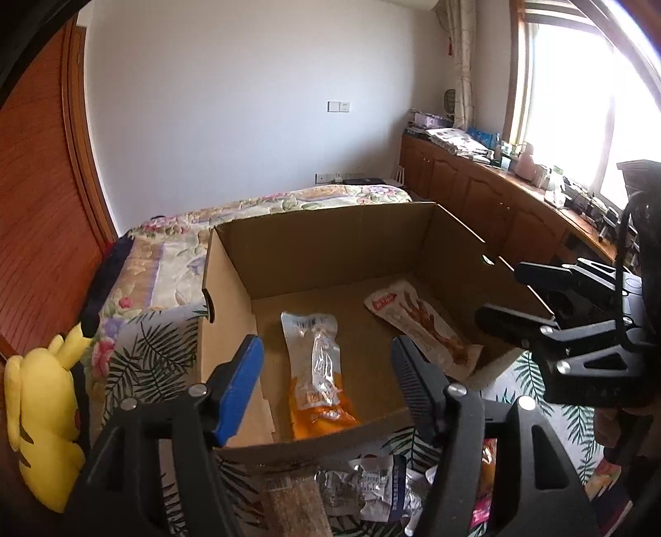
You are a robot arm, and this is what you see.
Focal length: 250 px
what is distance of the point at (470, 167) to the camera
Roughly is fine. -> 1.30 metres
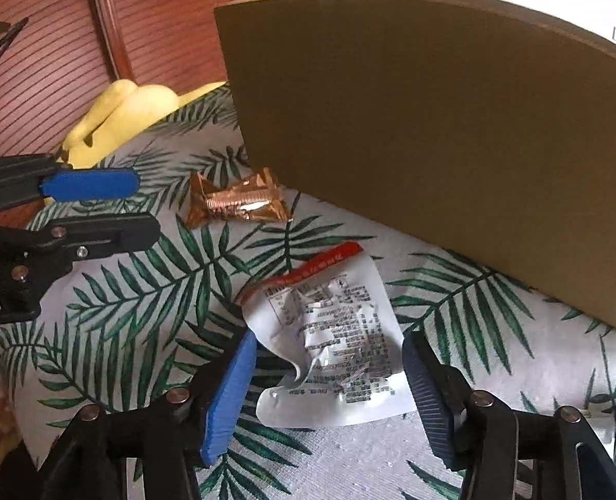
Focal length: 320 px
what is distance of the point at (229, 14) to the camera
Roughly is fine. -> 0.13 metres
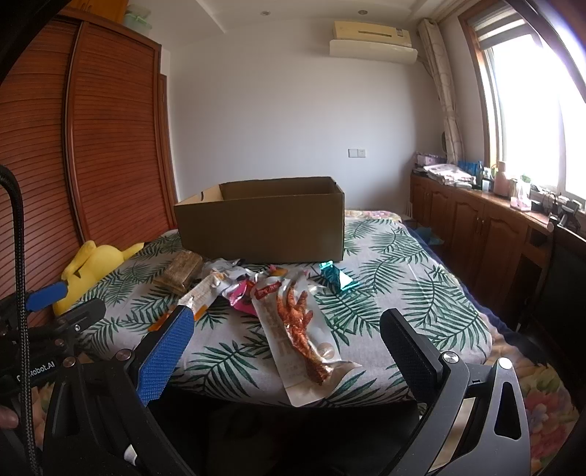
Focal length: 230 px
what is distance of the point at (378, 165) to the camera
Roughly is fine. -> 2.04 metres
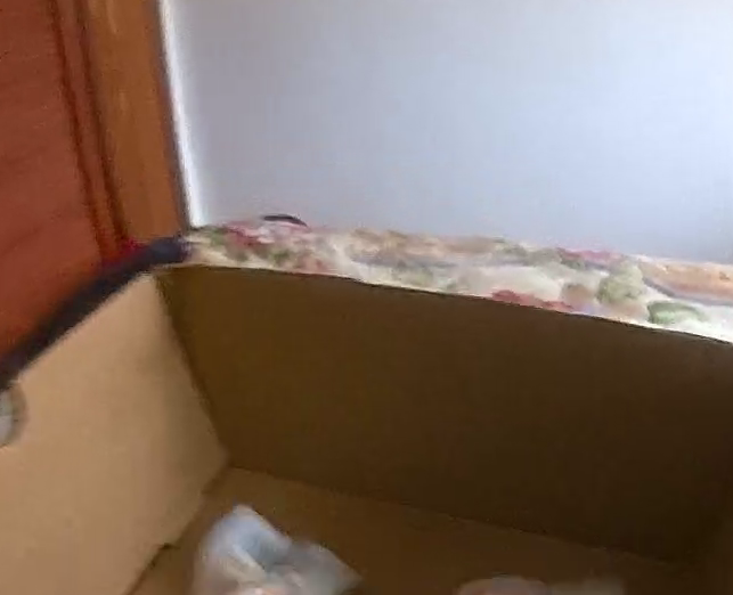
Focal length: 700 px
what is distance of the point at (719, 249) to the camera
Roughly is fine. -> 1.83 metres
